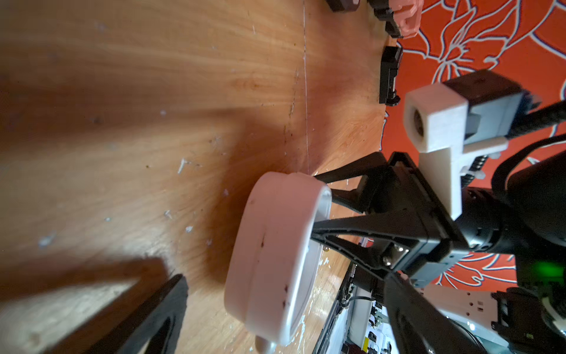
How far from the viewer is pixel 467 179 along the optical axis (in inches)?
5.88

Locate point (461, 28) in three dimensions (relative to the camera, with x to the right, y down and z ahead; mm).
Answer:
(490, -373, 553)

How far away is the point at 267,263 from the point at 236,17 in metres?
0.119

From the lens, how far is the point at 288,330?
0.102 meters

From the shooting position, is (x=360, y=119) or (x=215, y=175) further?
(x=360, y=119)

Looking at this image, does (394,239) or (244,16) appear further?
(394,239)

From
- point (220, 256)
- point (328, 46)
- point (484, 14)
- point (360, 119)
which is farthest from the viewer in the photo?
point (484, 14)

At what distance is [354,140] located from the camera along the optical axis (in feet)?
1.186

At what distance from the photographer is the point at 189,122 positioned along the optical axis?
0.092 metres

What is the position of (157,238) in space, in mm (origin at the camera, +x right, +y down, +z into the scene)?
(-58, 28, 89)

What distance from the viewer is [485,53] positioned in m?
0.542

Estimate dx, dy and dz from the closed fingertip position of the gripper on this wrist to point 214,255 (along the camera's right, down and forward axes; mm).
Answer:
(-43, -3, 25)

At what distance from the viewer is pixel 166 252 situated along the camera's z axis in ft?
0.308

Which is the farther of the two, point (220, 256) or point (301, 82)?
point (301, 82)

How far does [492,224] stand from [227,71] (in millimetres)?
245

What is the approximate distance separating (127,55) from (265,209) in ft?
0.266

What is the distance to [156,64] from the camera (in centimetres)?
7.6

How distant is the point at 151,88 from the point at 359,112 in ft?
1.139

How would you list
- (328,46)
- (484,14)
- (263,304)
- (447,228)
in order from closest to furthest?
1. (263,304)
2. (447,228)
3. (328,46)
4. (484,14)

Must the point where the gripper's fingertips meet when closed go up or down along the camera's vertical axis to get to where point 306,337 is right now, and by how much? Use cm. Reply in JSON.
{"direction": "down", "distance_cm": 20.7}

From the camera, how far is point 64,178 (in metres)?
0.061

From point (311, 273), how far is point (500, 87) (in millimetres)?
179

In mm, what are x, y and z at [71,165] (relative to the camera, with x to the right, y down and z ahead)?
(-67, -2, 62)

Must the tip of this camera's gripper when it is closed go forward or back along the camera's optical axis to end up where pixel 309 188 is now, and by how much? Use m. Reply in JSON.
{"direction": "forward", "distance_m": 0.018}

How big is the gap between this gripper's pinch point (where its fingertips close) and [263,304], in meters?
0.017

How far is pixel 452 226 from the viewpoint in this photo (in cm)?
14.5

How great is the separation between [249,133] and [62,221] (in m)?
0.088
